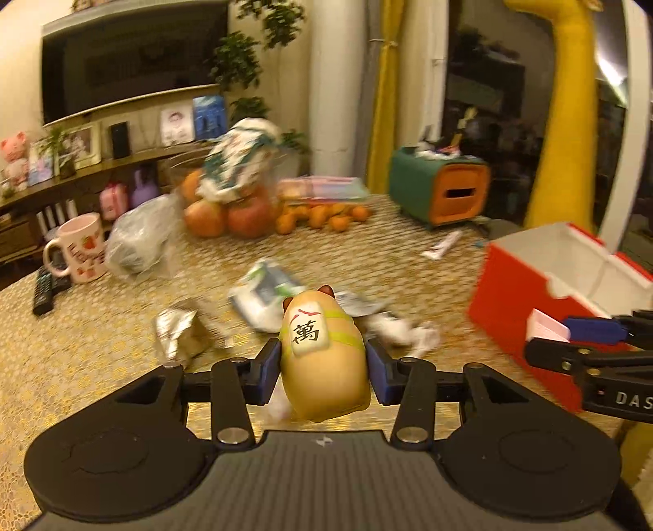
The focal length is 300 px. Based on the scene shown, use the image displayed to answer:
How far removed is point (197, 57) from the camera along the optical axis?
52.01 inches

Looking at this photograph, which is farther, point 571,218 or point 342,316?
point 571,218

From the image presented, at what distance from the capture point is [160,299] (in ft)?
1.251

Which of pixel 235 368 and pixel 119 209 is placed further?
pixel 119 209

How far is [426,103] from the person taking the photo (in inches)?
56.15

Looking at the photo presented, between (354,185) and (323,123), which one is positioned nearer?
(354,185)

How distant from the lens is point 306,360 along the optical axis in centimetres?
12.6

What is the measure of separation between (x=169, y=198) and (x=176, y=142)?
1370mm

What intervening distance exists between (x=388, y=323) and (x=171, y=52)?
1.844m

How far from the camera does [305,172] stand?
1829 millimetres

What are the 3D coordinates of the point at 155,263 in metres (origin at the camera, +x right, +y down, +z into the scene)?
(-0.255, -0.013, 0.417)

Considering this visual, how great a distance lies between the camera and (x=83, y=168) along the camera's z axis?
1.306 m

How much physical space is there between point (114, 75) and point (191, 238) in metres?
1.539

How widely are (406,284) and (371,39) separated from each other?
5.106 ft

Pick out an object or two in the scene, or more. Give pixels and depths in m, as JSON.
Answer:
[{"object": "red box", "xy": [538, 282], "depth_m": 0.259}, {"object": "tan hamster figurine", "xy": [324, 363], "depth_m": 0.123}, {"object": "foil packet", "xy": [179, 331], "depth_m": 0.280}]

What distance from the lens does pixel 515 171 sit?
2154 millimetres

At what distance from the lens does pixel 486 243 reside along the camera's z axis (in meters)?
0.552

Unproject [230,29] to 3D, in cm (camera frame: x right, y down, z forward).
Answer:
(-53.1, -139.1, 128.4)
